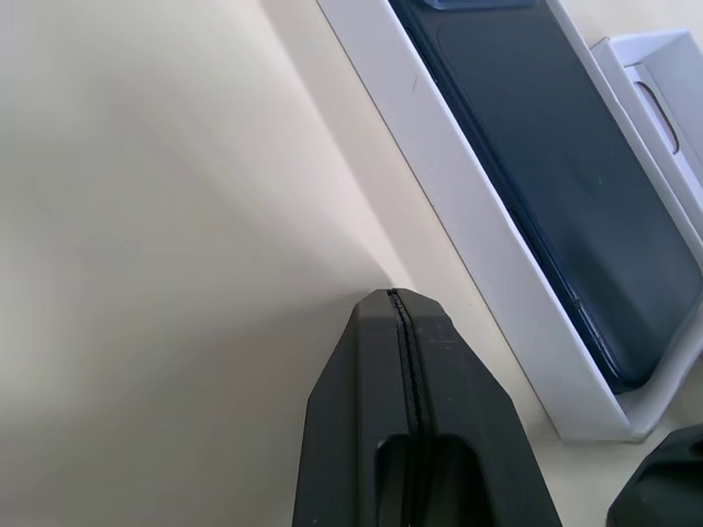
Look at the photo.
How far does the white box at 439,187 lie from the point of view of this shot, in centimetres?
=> About 11.7 centimetres
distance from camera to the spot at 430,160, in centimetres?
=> About 11.6 centimetres
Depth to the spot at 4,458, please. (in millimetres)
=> About 67 millimetres
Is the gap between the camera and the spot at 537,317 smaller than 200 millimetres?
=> Yes
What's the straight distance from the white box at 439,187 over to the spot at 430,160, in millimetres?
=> About 8 millimetres
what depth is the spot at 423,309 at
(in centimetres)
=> About 8.2 centimetres
